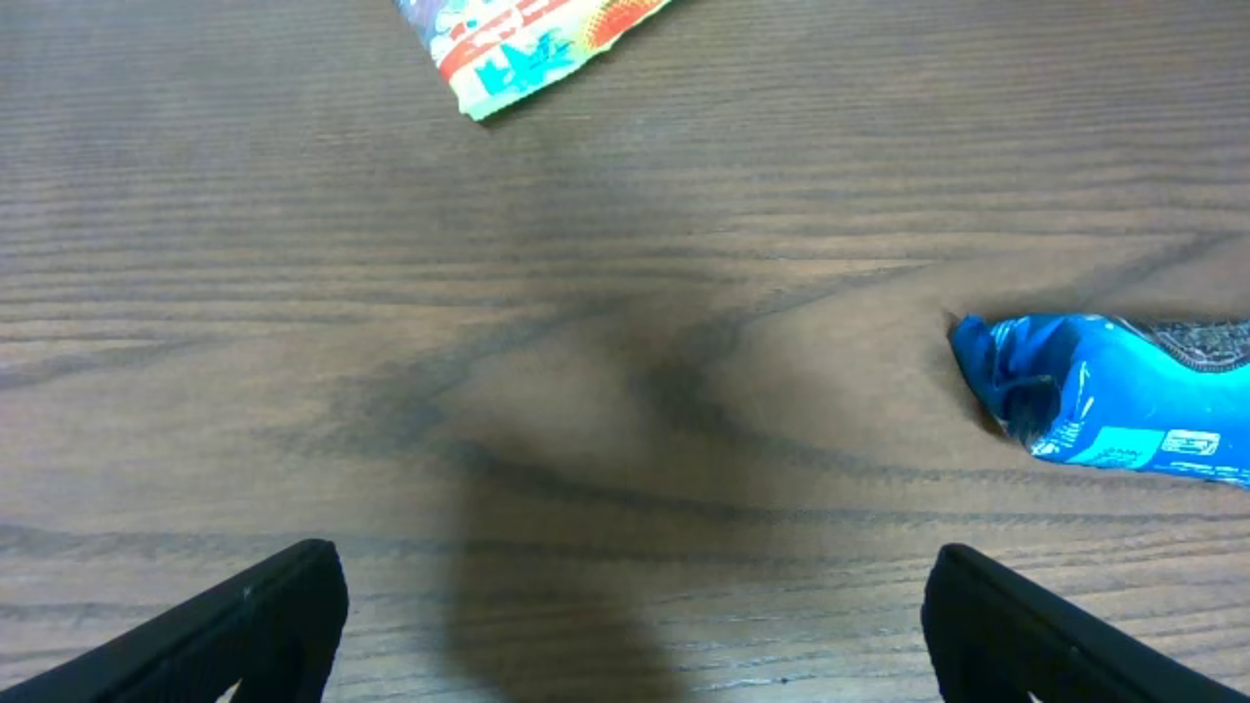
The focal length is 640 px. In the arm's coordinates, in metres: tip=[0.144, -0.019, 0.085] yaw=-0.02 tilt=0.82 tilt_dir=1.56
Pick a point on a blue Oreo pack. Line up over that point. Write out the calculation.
Blue Oreo pack: at (1118, 393)
Spot straight below the gripper: (627, 584)
Error right in the image ≈ 0.128 m
Error up in the image ≈ 0.048 m
Image right, in the arm's axes = (cos(yaw), sin(yaw)) = (cos(-0.02), sin(-0.02)) = (1.000, -0.020)
Image up, in the arm's axes = (-sin(yaw), cos(yaw)) = (0.020, 1.000)
Move = error right × image right + error up × image up = 0.128 × (1.000, -0.020) + 0.048 × (0.020, 1.000) = (0.129, 0.045) m
Goal = tip + move = (0.144, -0.019) + (0.129, 0.045) = (0.273, 0.026) m
Distance to move = √(0.129² + 0.045²) = 0.137 m
Lined up before the move (within 0.02 m)? 0.137 ≥ 0.02, so no
